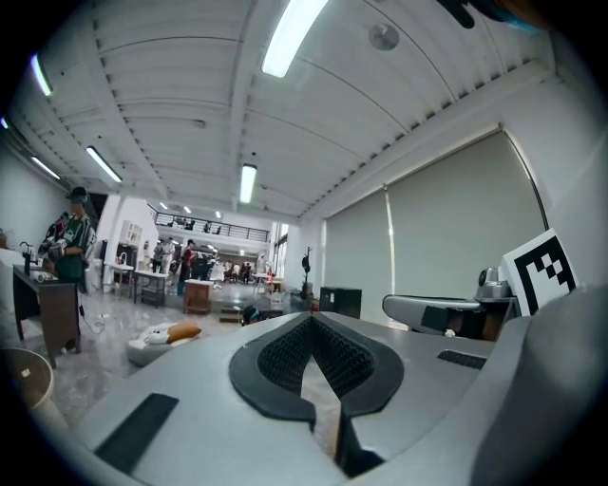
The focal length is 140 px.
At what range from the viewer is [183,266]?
11.029 ft

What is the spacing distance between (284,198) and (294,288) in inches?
97.93

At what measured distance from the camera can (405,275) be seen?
1.530 metres

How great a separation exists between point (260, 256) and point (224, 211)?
2252mm

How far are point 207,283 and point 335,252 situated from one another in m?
2.967

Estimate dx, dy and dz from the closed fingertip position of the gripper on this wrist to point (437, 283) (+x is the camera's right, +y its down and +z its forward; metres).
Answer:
(1.331, 0.377, 1.056)

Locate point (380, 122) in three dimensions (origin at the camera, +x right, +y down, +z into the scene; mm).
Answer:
(819, -1362, 1254)

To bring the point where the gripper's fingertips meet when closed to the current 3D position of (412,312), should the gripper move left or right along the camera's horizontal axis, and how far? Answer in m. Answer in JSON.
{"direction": "right", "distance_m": 0.089}

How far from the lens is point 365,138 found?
1.507m

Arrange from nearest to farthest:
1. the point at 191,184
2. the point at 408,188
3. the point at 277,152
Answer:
1. the point at 408,188
2. the point at 277,152
3. the point at 191,184

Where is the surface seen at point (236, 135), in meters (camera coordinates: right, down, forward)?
(-0.846, -1.252, 1.344)

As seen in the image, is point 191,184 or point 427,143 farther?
point 191,184

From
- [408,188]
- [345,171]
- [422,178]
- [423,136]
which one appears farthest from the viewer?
[345,171]

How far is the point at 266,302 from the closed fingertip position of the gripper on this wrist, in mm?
4223

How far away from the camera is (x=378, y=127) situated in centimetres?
132.3

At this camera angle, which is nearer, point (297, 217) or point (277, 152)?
point (277, 152)

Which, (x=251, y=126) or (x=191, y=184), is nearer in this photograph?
(x=251, y=126)

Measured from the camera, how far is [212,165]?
2.015 meters

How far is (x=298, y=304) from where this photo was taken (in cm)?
259.0

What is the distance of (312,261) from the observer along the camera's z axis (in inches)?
131.37

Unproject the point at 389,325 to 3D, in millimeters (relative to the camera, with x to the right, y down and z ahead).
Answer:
(1047, 1072, 1553)

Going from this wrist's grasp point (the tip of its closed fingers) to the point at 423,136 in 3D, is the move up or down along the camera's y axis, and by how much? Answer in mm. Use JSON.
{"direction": "up", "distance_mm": 1249}

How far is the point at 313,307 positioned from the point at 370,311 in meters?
1.167

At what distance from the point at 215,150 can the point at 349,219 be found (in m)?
2.538

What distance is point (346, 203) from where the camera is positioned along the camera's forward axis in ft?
8.657

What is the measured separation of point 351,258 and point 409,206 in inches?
49.40

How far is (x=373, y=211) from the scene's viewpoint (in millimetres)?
2130
